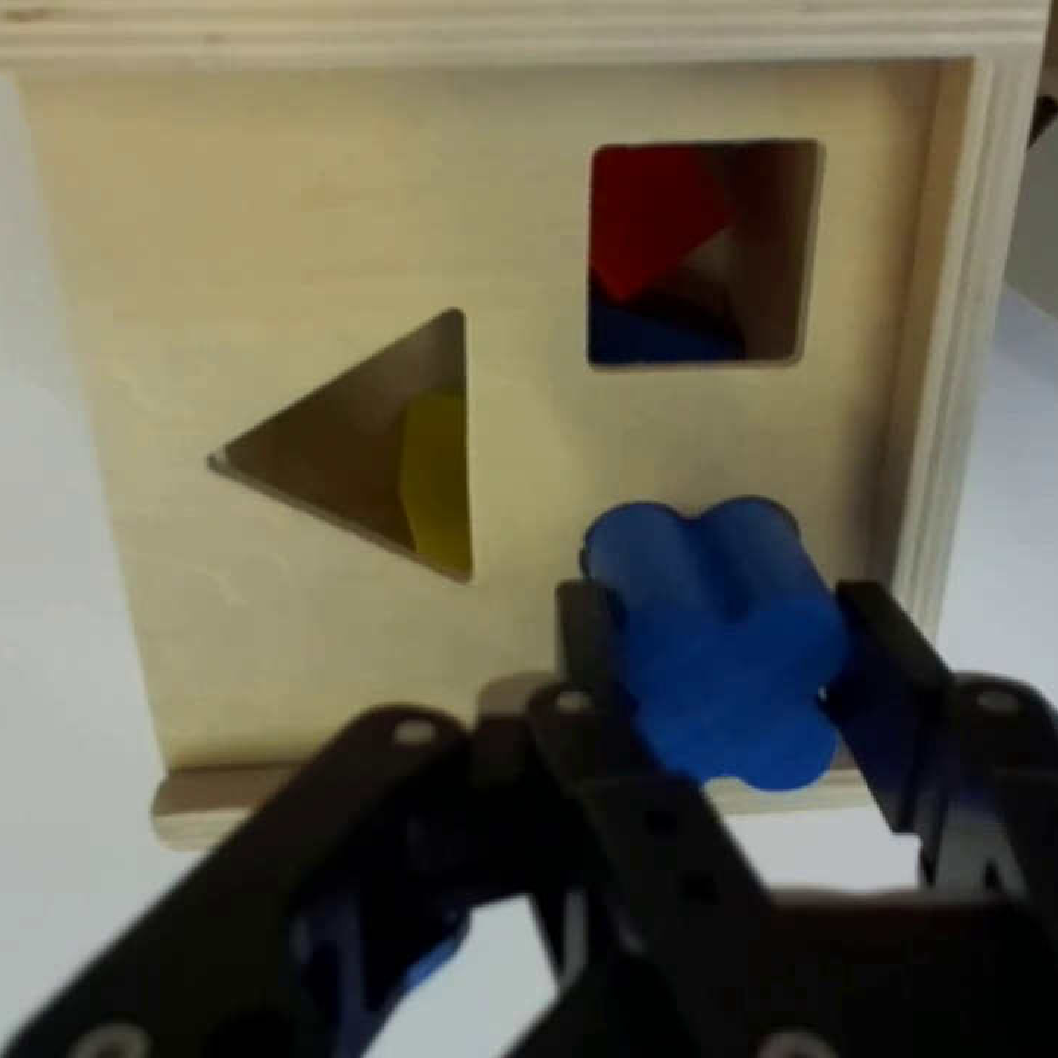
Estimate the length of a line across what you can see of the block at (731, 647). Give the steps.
Physical size ≈ 4.6 cm
Opposite edges: (689, 516), (777, 791)
Apparent size = √((777 − 689)² + (791 − 516)²) = 289 px
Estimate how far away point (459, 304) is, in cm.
16.3
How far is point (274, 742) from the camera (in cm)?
19.4
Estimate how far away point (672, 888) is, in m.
0.088
